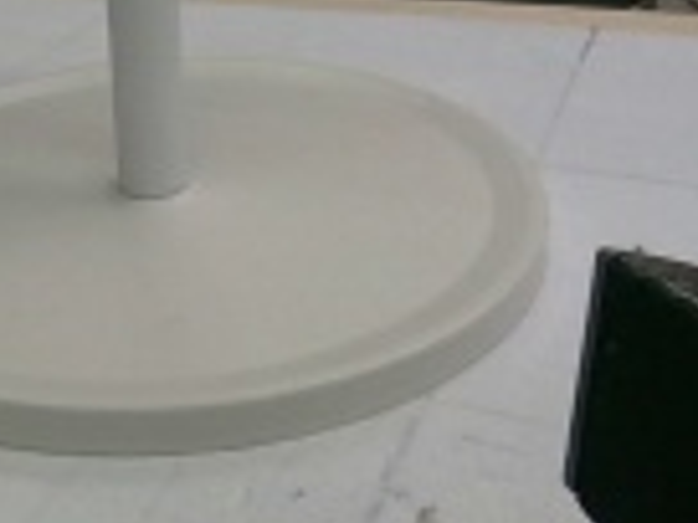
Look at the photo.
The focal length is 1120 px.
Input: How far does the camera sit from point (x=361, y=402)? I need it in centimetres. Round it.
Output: Around 24 centimetres.
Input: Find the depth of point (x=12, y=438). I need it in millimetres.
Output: About 227 millimetres from the camera.
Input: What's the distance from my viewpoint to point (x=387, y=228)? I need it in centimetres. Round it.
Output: It's about 29 centimetres away.
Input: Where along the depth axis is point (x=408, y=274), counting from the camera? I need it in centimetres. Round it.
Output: About 27 centimetres from the camera.
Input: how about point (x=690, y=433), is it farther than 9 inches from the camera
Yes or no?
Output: no
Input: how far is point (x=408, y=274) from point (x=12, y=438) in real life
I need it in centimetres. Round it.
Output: Around 10 centimetres, point to point.
